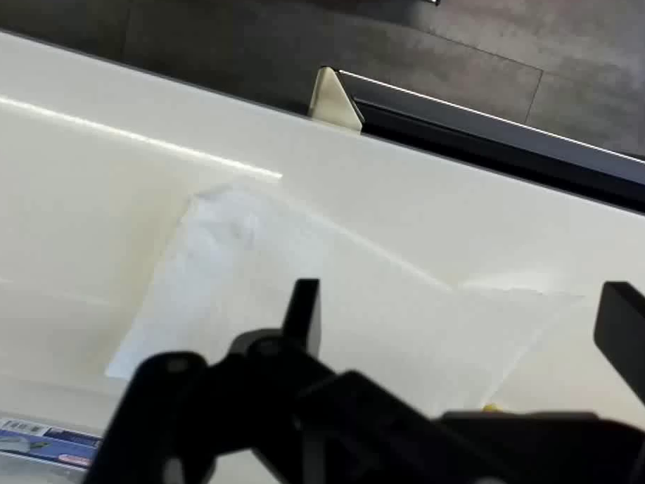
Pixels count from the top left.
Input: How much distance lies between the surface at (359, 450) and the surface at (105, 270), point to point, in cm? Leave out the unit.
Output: 35.6
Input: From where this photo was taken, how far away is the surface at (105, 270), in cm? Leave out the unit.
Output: 39.5
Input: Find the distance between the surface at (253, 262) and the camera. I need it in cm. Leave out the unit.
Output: 39.3
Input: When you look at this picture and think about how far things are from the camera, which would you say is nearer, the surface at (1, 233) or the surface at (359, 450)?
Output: surface at (359, 450)
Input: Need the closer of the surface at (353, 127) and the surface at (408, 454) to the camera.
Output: surface at (408, 454)
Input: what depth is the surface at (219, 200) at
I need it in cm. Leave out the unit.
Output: 38.1
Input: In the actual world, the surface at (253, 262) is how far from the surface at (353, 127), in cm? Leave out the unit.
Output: 14.0
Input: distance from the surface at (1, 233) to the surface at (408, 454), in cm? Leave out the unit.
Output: 39.8
